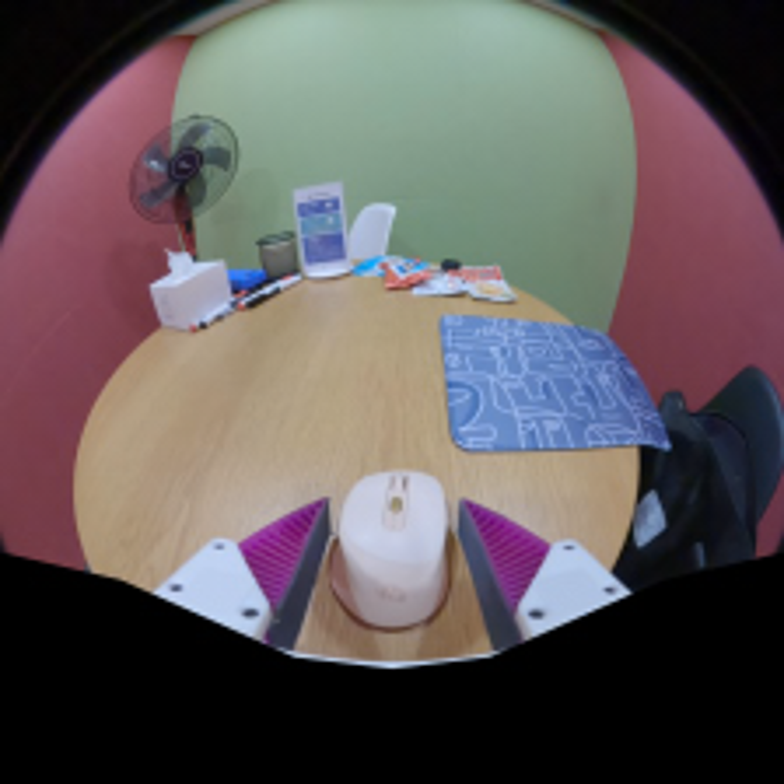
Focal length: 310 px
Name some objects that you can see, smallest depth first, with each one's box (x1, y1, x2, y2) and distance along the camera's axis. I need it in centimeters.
- blue mouse pad: [441, 315, 668, 452], 31.8 cm
- white tissue box: [150, 262, 231, 329], 41.9 cm
- white sign stand: [294, 182, 354, 280], 52.3 cm
- snack packet: [466, 280, 518, 301], 52.4 cm
- snack packet: [413, 273, 466, 298], 53.2 cm
- snack packet: [382, 256, 430, 290], 53.5 cm
- blue plastic object: [228, 270, 266, 294], 53.7 cm
- dark cylindrical container: [256, 231, 298, 280], 56.6 cm
- snack packet: [448, 266, 504, 284], 56.9 cm
- snack packet: [354, 256, 392, 276], 63.0 cm
- white chair: [350, 203, 396, 262], 98.3 cm

